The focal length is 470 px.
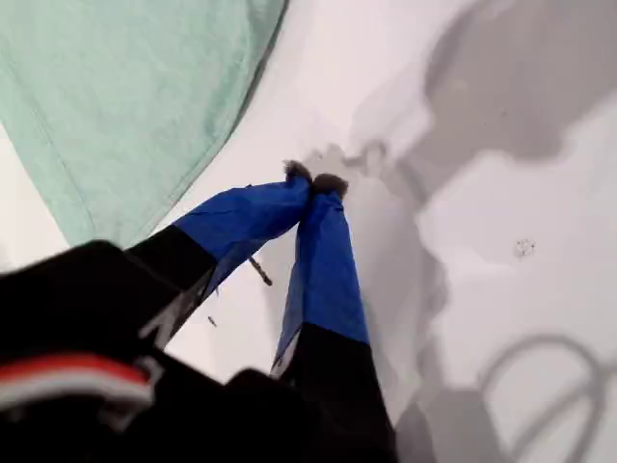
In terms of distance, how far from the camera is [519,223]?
17.5 cm

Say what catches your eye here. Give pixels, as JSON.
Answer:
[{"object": "shirt", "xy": [126, 87]}]
